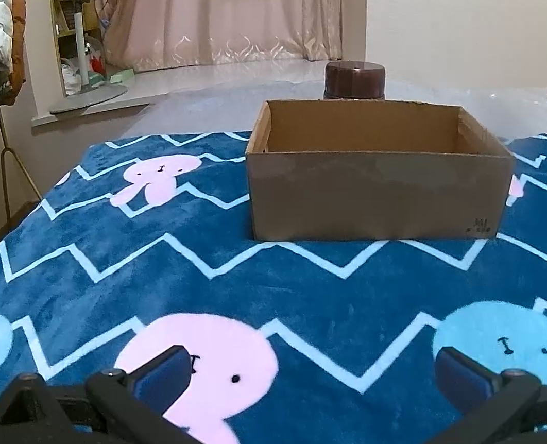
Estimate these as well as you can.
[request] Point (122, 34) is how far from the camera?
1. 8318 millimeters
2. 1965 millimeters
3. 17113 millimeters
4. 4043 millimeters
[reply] 2.
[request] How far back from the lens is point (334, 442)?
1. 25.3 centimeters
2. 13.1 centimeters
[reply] 1.
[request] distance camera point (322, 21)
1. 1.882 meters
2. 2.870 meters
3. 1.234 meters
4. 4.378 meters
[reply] 1.
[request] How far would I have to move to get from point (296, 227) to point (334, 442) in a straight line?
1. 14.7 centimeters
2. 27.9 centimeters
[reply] 2.
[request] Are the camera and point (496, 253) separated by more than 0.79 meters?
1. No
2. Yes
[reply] 1.
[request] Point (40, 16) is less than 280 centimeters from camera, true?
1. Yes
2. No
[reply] 1.
